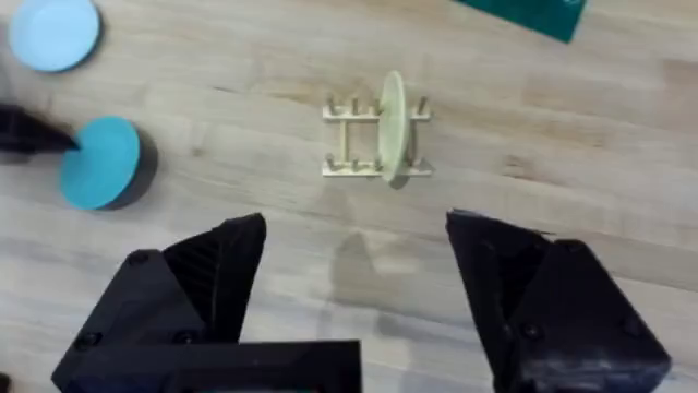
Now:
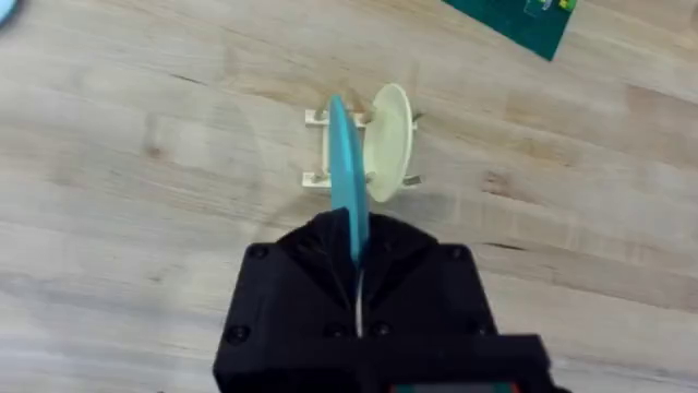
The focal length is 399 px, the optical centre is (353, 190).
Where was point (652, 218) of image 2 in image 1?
out of view
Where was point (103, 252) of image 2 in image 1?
[155, 238]
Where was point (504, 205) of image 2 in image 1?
[528, 189]
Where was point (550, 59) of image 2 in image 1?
[568, 41]
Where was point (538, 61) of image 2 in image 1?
[555, 45]
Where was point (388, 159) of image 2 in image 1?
[393, 141]
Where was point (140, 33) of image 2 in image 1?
[187, 55]
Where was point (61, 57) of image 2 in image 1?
[128, 80]
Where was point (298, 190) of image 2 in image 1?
[320, 179]
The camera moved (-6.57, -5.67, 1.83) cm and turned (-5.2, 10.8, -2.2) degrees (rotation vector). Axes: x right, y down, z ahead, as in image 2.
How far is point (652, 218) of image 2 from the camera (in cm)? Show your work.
In image 1: out of view, so can't triangulate
Estimated depth ≈ 50.9 cm
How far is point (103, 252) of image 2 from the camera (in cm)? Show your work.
In image 1: (155, 238)
Lens distortion: small
Corrected for the turn = (155, 238) rotated by (5.2, -10.8, 2.2) degrees = (51, 195)
Disparity in y = 195 - 252 = -57 px
Pixels from centre = 195 - 190 = 5 px
Depth = (focal length * move down - pixels from centre * move ahead) / disparity = (399 * (-5.67) - 5 * 1.83) / (-57) = (-2262.33 - 9.15) / (-57) = -2271.48 / (-57) = 39.9 cm
